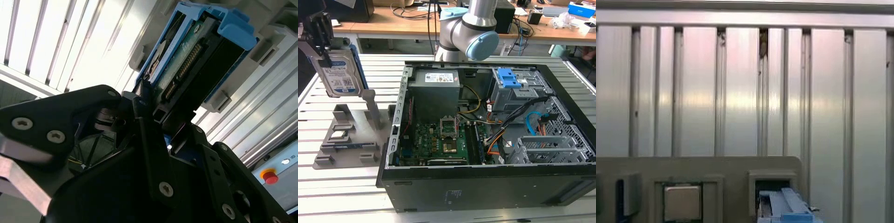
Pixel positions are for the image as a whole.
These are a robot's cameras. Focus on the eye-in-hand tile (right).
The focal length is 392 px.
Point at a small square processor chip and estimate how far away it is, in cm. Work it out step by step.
Location: (682, 202)
Opposite edges: (683, 184), (683, 222)
Size in the image = 222 - 184 = 38 px
True size ≈ 3.4 cm
Distance = focal length × true size / size in the image = 392 × 3.4 / 38 = 35.1 cm
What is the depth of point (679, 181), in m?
0.350
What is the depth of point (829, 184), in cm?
36.4
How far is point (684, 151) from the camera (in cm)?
36.2
